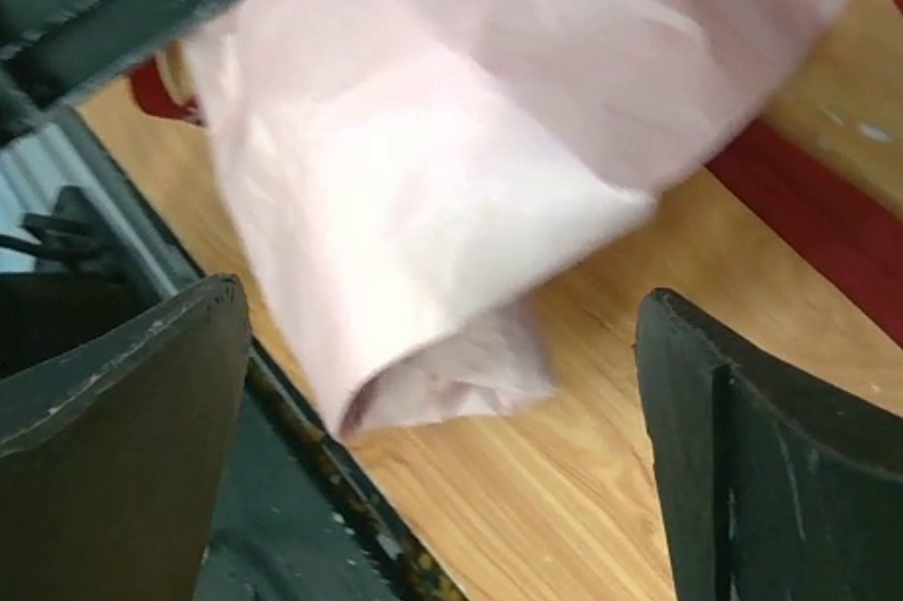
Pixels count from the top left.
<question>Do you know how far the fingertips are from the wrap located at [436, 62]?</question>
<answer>7.3 cm</answer>
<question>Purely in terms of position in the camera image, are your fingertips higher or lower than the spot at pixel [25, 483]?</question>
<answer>higher</answer>
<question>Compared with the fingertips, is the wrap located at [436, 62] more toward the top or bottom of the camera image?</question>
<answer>top</answer>
